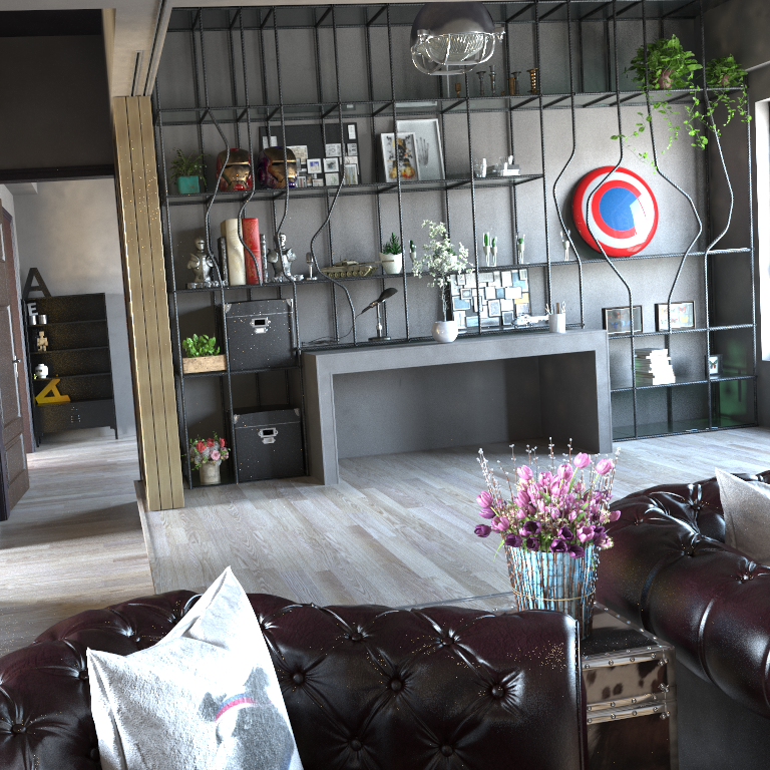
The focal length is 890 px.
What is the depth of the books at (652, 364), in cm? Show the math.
Endpoints: (634, 365), (668, 361)
Physical span ~ 26.7 cm
Span in the image = sqrt((668 - 634)**2 + (365 - 361)**2) = 34 px
Depth = focal length * physical span / span in the image = 890 * 26.7 / 34 = 698.9 cm
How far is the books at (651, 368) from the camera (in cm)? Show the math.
Endpoints: (634, 369), (672, 367)
Physical span ~ 29.4 cm
Span in the image = sqrt((672 - 634)**2 + (369 - 367)**2) = 38 px
Depth = focal length * physical span / span in the image = 890 * 29.4 / 38 = 688.6 cm
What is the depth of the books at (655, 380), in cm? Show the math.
Endpoints: (635, 381), (675, 379)
Physical span ~ 31.4 cm
Span in the image = sqrt((675 - 635)**2 + (381 - 379)**2) = 40 px
Depth = focal length * physical span / span in the image = 890 * 31.4 / 40 = 698.6 cm
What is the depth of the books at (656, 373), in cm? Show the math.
Endpoints: (640, 374), (672, 372)
Physical span ~ 25.2 cm
Span in the image = sqrt((672 - 640)**2 + (374 - 372)**2) = 32 px
Depth = focal length * physical span / span in the image = 890 * 25.2 / 32 = 700.9 cm
